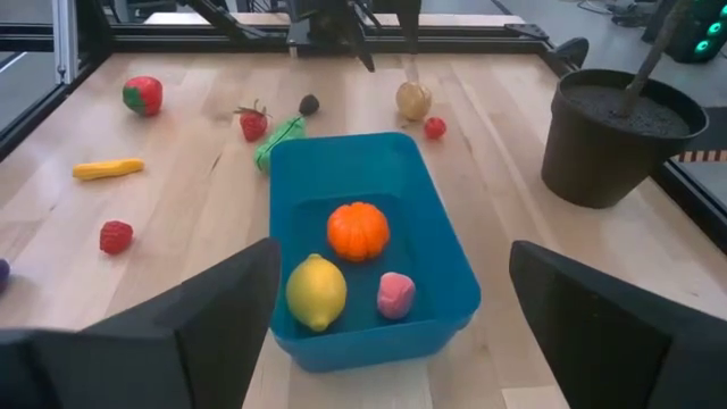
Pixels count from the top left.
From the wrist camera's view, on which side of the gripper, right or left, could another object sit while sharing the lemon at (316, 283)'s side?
Left
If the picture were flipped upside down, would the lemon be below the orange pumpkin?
No
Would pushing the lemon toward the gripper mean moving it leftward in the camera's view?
No
